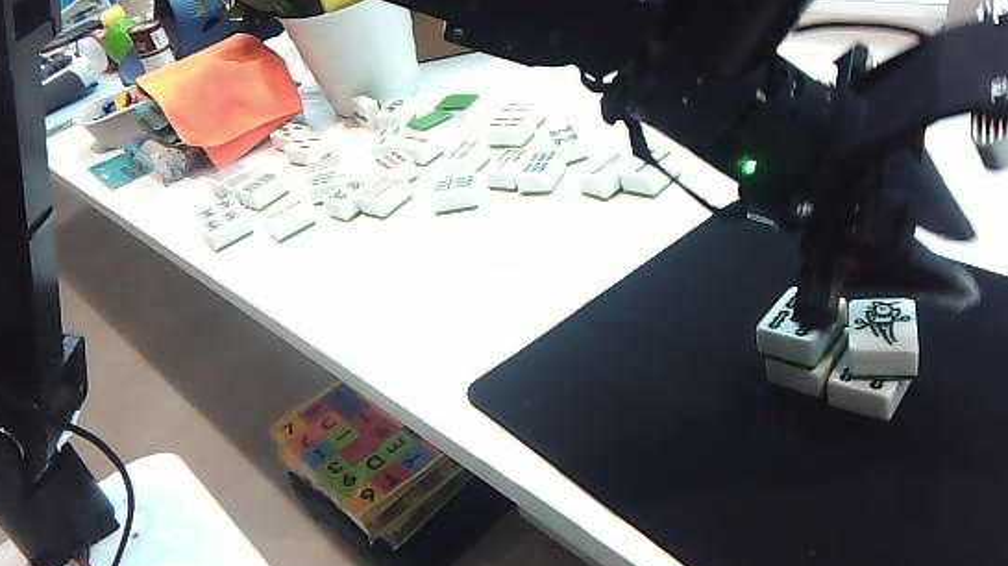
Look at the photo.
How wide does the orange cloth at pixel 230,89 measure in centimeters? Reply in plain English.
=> The orange cloth at pixel 230,89 has a width of 15.9 cm.
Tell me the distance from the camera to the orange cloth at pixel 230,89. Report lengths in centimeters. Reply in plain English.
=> The depth of the orange cloth at pixel 230,89 is 101.5 cm.
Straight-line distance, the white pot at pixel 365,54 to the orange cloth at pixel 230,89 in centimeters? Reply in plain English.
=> The 3D distance between the white pot at pixel 365,54 and the orange cloth at pixel 230,89 comes to 17.1 cm.
